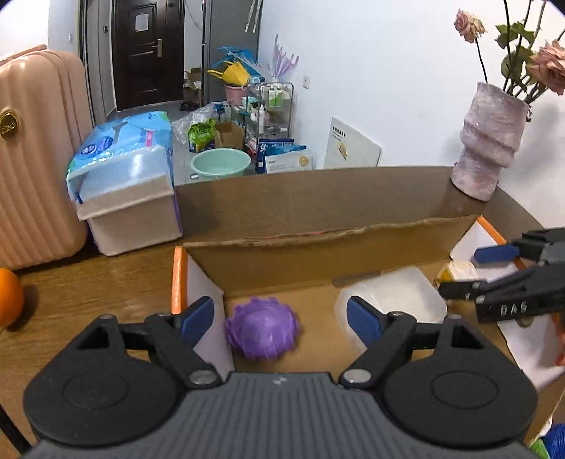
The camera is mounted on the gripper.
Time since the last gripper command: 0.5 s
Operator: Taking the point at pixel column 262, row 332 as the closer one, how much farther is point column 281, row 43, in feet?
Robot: 4.8
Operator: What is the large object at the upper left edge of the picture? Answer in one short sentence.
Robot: It is a pink suitcase.
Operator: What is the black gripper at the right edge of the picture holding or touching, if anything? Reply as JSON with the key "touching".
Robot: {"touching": "small pale yellow object"}
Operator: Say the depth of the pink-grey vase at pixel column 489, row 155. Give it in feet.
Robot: 1.2
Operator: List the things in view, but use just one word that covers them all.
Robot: Belongings
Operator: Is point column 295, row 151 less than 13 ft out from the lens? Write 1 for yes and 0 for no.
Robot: 1
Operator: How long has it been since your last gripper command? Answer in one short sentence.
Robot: It has been 0.5 s since my last gripper command.
